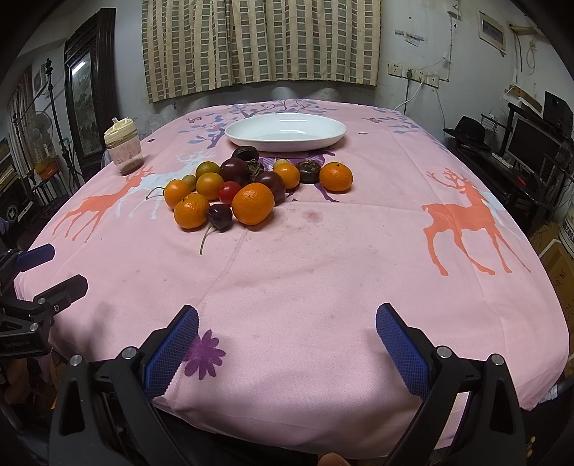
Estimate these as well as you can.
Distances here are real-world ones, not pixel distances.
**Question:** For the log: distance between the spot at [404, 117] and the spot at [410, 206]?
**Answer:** 61.8 centimetres

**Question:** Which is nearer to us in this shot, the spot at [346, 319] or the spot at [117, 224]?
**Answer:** the spot at [346, 319]

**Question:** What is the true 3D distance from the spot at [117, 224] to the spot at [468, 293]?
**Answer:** 43.4 centimetres

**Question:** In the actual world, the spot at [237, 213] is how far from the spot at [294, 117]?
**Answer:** 41.9 centimetres

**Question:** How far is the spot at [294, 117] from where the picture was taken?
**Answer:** 50.4 centimetres

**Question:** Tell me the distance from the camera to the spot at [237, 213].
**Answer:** 21.7 centimetres

